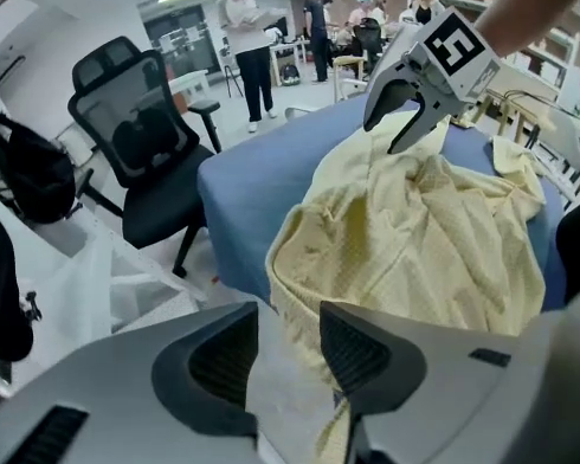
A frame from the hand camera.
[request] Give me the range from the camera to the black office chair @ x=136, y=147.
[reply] approx. 66.0 cm
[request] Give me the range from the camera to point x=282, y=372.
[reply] approx. 63.0 cm
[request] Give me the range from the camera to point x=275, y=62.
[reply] approx. 243.1 cm
